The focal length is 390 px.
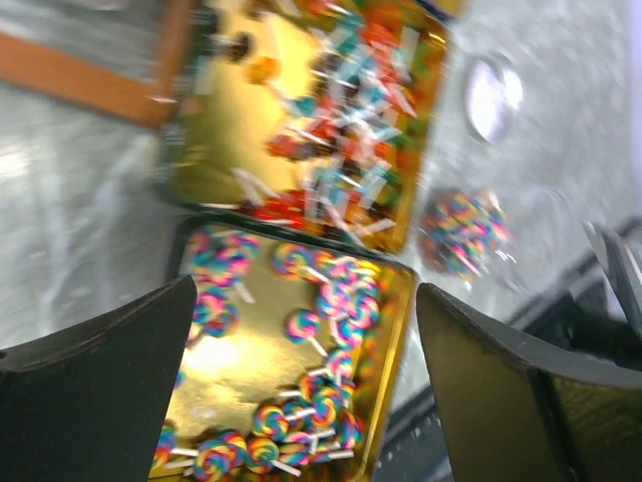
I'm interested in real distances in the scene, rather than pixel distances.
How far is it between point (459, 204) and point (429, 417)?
0.727ft

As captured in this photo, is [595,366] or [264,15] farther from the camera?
[264,15]

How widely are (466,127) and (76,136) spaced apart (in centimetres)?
33.0

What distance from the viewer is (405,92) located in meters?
0.310

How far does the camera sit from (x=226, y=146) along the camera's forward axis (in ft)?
0.826

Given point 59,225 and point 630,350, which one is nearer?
point 59,225

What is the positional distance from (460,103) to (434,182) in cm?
8.2

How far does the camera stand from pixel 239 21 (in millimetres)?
244

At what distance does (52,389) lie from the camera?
0.233 ft

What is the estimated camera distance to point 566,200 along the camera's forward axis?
50.9 centimetres

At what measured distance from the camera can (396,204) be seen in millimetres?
303

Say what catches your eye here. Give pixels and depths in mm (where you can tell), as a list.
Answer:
- clear lid [492,95]
- clear cup [463,231]
- lollipops [331,301]: 293 mm

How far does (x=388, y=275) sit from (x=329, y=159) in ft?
0.339

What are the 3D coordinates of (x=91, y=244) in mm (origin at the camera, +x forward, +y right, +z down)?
(219, -128, 1)

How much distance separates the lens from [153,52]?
0.221m

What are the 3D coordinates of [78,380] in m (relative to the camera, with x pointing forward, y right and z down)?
(0.079, -0.049, 0.028)

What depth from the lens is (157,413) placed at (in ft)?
0.384

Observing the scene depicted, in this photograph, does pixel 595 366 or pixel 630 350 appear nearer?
pixel 595 366
